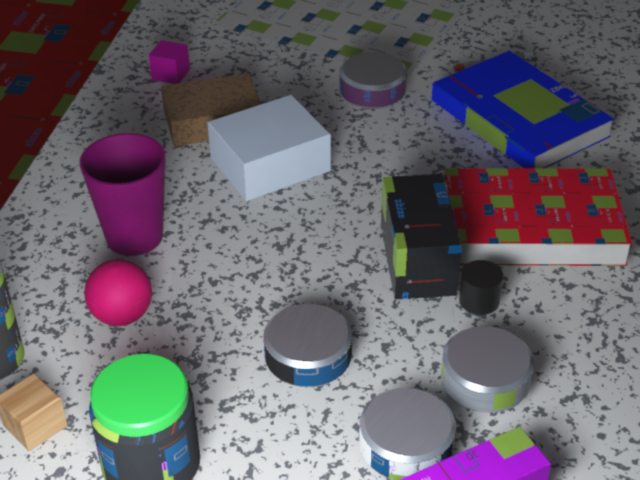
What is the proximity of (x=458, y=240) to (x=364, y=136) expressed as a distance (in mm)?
291

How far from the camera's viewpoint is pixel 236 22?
1578mm

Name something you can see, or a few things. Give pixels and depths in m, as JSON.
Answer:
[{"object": "can", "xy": [307, 345], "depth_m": 1.072}, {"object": "box", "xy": [205, 105], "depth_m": 1.365}]

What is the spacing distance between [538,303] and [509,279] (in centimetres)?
4.4

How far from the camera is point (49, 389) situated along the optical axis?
1.024 m

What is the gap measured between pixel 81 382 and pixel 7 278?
17.7cm

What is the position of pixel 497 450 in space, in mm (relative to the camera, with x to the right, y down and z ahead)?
(152, 180, 972)

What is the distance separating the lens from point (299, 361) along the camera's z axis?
41.59 inches

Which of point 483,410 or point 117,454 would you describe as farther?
point 483,410

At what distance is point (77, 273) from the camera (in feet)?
3.935

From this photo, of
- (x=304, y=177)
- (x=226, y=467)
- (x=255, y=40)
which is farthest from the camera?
(x=255, y=40)

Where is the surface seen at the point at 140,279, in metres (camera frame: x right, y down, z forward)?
(-0.176, 0.039, 1.112)

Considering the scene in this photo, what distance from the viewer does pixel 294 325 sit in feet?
3.580

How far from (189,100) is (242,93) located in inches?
2.56

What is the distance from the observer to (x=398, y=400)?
3.348 feet

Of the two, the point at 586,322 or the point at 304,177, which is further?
the point at 304,177

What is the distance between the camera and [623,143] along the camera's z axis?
136.3 centimetres

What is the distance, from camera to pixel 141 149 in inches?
47.57
